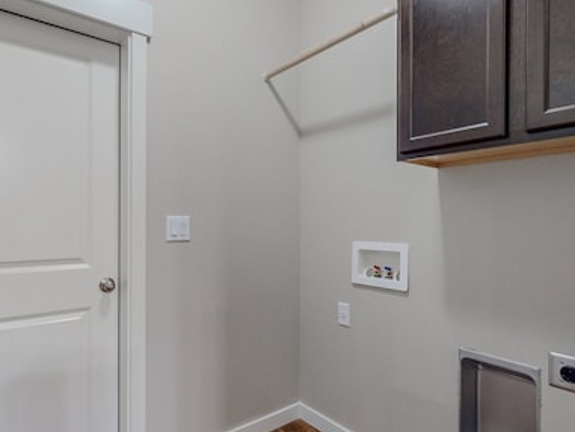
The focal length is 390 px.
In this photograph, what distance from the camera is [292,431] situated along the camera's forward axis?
6.83 ft

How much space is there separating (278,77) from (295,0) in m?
0.50

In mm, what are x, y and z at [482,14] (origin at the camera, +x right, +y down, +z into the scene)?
(567, -595, 1205)

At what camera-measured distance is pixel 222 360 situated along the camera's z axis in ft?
6.21

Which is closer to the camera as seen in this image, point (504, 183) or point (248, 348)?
point (504, 183)

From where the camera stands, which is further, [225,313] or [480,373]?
[225,313]

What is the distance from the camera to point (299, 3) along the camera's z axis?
226cm

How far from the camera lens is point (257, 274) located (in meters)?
2.03

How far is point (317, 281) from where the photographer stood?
2134 millimetres

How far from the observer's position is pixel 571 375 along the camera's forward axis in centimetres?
129

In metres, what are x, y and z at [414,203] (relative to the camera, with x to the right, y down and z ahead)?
(0.53, -0.05, 1.71)

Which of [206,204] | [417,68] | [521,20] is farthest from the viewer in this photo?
[206,204]

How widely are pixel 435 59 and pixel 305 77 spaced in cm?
100

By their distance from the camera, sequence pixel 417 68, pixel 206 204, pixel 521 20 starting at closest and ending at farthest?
pixel 521 20
pixel 417 68
pixel 206 204

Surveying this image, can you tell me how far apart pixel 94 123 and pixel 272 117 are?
917 mm

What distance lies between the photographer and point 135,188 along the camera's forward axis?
1.57 meters

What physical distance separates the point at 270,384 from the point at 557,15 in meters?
1.94

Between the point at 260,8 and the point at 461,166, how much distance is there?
1.33m

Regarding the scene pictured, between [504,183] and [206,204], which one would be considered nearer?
[504,183]

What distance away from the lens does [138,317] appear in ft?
5.18

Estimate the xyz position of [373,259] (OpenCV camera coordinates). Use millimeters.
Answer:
(405, 210, 1904)

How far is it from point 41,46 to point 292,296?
168cm

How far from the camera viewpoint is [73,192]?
1510 millimetres
